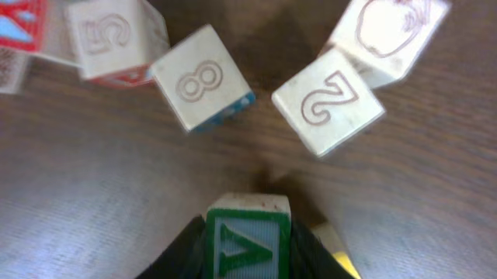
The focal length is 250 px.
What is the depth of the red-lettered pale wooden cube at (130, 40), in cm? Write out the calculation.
Real size ≈ 3.8 cm
Edges: (74, 49), (166, 35)
Apparent size = √((166 - 74)² + (49 - 35)²) = 93 px
Depth = focal length × real size / apparent size = 250 × 3.8 / 93 = 10.2 cm
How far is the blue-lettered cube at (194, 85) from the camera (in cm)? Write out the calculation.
Real size ≈ 2.9 cm
Edges: (168, 101), (234, 61)
Apparent size = √((234 - 168)² + (101 - 61)²) = 77 px
Depth = focal length × real size / apparent size = 250 × 2.9 / 77 = 9.4 cm
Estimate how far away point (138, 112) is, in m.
0.130
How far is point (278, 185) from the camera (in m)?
0.124
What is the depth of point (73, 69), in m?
0.132
